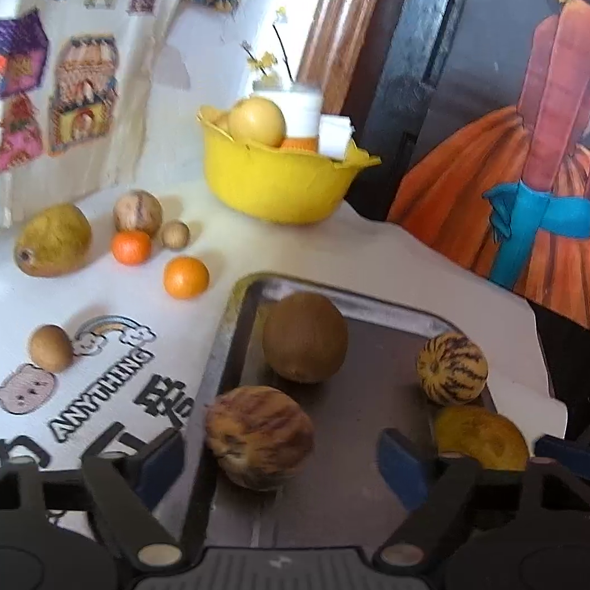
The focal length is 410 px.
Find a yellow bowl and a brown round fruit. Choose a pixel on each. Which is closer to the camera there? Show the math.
Yellow bowl: pixel (277, 178), depth ≈ 40.1 cm
Brown round fruit: pixel (305, 336), depth ≈ 25.3 cm
Comparison: 25.3 < 40.1
Closer: brown round fruit
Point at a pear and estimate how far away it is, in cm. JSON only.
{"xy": [53, 239], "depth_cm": 26.1}
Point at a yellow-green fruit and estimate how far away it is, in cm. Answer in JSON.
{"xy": [481, 438], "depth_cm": 20.3}
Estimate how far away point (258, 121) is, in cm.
35.8
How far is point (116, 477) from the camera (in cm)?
8.7
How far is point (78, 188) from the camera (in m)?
0.336
